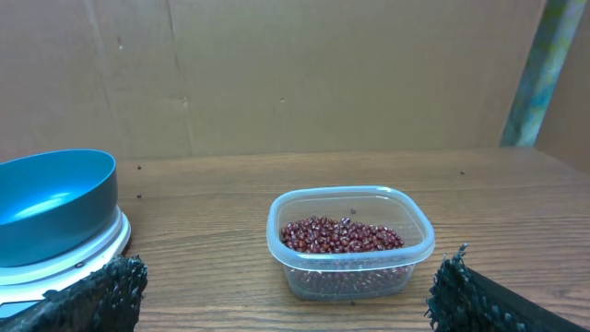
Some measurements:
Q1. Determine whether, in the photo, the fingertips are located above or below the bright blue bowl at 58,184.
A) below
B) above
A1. A)

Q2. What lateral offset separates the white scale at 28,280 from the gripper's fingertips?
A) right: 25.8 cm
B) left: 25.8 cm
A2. B)

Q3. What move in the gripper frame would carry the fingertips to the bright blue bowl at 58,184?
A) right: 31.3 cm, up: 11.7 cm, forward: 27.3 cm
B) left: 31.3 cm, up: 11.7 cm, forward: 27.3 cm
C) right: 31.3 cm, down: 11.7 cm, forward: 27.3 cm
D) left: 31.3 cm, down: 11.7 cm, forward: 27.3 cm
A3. D)

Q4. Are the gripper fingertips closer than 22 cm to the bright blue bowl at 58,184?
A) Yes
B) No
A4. B)

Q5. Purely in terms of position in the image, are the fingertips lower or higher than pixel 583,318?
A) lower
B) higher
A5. B)

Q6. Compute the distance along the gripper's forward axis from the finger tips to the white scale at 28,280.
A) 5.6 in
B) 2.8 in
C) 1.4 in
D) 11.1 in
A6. A)

